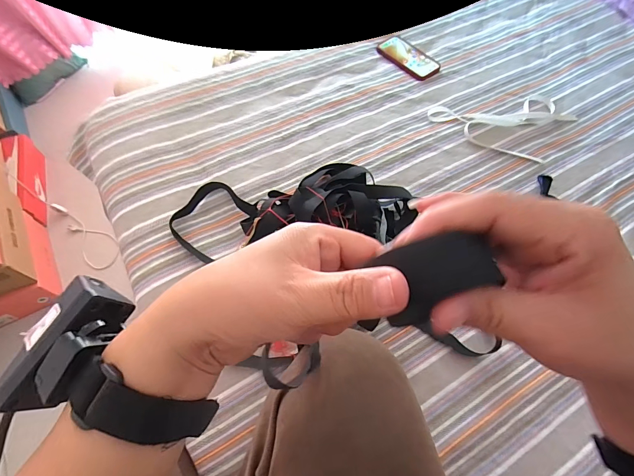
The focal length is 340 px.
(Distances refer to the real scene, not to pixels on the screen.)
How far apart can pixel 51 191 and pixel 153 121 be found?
89.0 centimetres

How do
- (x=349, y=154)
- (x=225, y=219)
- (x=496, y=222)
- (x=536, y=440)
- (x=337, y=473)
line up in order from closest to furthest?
(x=496, y=222), (x=337, y=473), (x=536, y=440), (x=225, y=219), (x=349, y=154)

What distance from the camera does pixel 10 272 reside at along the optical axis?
914 millimetres

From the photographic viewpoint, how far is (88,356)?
166mm

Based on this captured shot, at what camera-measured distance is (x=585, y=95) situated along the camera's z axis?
2.717ft

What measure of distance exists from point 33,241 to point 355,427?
3.977 feet

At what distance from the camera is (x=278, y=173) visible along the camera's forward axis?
2.322 feet

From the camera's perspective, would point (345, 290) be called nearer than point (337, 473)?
Yes

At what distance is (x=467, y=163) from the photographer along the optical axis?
2.380ft

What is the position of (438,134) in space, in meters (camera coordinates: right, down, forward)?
(0.269, -0.227, 0.753)

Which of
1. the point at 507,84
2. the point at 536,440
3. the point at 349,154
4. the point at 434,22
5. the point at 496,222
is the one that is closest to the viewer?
the point at 496,222

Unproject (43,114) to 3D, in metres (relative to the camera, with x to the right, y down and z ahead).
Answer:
(-1.193, -0.538, 1.491)

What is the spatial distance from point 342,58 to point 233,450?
2.865 ft

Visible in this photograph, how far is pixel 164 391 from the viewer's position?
0.166 m

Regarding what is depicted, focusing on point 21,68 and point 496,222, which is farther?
point 21,68

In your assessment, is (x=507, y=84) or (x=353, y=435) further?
(x=507, y=84)

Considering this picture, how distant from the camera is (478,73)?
34.18 inches

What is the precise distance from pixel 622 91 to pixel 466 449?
3.023ft

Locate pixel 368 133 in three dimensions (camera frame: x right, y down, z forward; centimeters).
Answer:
(11.3, -23.2, 75.4)

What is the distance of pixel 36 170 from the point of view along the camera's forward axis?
127.4cm

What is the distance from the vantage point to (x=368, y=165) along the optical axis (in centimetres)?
71.1

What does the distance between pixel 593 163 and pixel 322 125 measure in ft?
1.935

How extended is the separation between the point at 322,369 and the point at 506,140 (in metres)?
0.671
